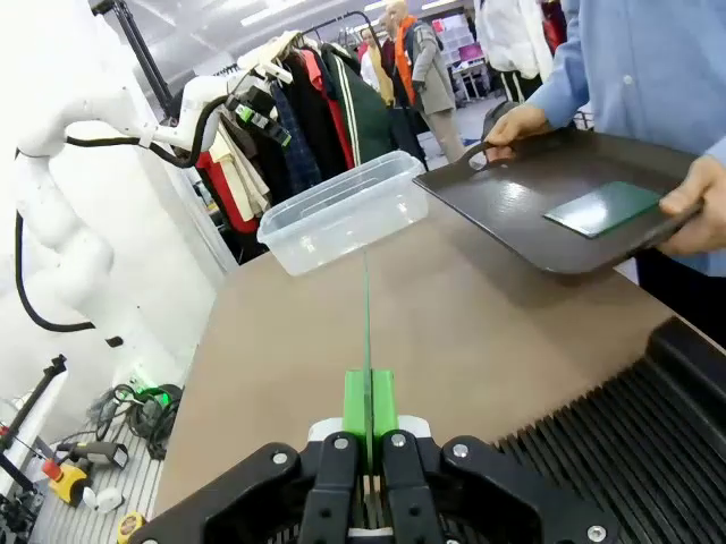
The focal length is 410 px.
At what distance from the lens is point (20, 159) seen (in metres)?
0.607

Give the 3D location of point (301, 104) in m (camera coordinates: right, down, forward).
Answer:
(-0.280, -0.789, 1.711)

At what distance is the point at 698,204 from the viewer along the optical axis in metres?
0.242

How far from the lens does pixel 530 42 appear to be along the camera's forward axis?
183.6cm

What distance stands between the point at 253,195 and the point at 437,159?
2.570 metres

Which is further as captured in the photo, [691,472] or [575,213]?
[575,213]

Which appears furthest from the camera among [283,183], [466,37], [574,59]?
[466,37]

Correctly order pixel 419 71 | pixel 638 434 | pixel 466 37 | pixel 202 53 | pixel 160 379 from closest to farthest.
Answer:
pixel 638 434
pixel 160 379
pixel 419 71
pixel 202 53
pixel 466 37

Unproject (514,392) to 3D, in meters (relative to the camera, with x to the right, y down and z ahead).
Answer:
(0.133, 0.098, 0.336)

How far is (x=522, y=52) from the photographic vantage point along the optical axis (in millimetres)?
1881

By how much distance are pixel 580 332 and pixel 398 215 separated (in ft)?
1.425

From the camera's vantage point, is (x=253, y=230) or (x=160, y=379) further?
(x=253, y=230)

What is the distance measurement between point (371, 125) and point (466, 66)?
5370 mm

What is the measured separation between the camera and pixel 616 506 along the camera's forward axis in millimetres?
191

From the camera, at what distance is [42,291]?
1741 mm

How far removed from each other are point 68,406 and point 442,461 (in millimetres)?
2208

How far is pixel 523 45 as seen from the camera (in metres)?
1.860

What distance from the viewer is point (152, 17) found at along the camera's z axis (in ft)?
9.108

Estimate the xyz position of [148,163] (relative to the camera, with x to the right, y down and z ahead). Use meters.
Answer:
(-1.024, -0.557, 1.712)

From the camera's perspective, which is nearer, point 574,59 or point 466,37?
point 574,59

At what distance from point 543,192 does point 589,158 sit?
11.8cm

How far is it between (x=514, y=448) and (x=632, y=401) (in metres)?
0.100

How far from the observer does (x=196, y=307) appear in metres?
1.963
